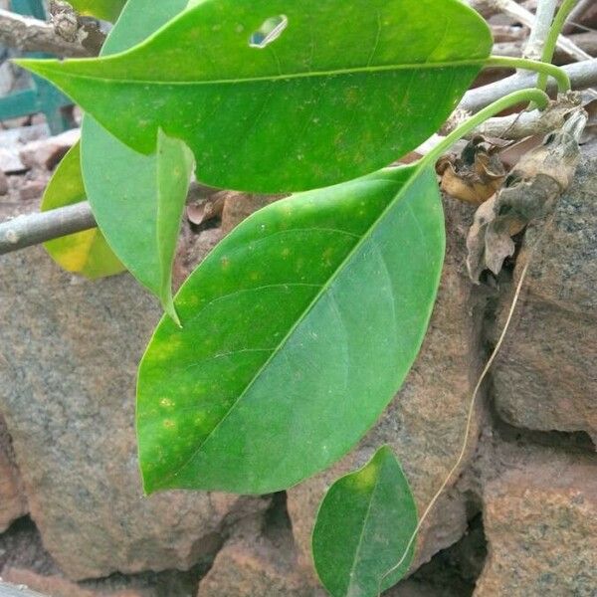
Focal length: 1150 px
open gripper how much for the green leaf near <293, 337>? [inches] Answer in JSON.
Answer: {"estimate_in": 2.3}
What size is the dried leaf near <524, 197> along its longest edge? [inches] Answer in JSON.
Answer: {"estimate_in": 2.1}
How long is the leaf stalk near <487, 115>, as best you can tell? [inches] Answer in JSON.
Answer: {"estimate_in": 1.4}
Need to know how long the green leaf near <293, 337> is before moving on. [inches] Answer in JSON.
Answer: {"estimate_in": 4.2}
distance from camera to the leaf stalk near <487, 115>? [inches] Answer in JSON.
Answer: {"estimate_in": 11.7}
